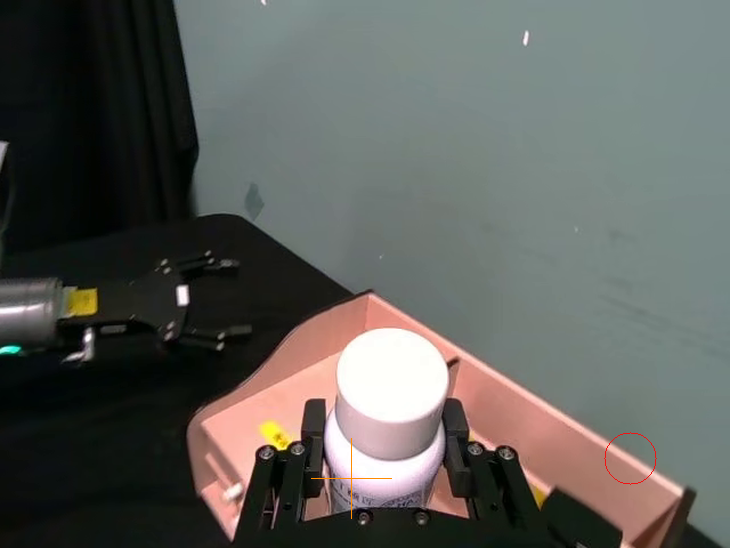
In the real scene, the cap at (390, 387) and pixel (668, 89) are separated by 34.0 cm, point to point.
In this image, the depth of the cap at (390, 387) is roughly 13.2 cm.
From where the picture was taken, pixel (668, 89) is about 32.9 cm away.
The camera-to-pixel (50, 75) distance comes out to 83.9 cm.
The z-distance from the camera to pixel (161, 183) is 95.3 cm.
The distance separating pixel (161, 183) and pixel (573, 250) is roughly 84.1 cm.
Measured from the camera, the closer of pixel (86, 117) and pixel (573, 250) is pixel (573, 250).
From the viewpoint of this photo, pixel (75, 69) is 86.2 cm away.
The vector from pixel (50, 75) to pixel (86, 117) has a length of 8.8 cm.
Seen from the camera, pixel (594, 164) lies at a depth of 38.3 cm.
